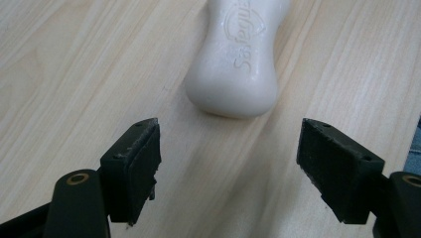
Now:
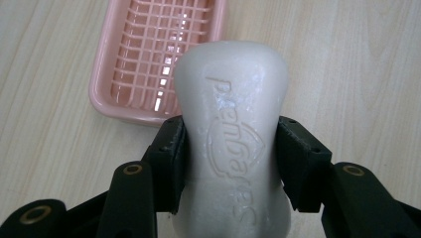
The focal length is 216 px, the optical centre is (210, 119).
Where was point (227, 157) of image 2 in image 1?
moved
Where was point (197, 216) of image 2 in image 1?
moved
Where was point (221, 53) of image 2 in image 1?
out of view
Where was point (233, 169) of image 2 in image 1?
moved
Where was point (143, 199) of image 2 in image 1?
on the gripper
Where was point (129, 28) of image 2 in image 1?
out of view
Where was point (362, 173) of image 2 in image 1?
on the gripper
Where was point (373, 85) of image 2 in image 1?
out of view
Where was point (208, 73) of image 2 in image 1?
out of view
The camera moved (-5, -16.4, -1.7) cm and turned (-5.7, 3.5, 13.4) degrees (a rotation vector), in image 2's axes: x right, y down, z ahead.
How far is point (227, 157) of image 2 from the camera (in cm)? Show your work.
Same point in image 1: it moved, so can't triangulate
Estimated depth ≈ 7.4 cm
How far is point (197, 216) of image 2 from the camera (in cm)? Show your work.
Same point in image 1: it moved, so can't triangulate
Estimated depth ≈ 7.2 cm
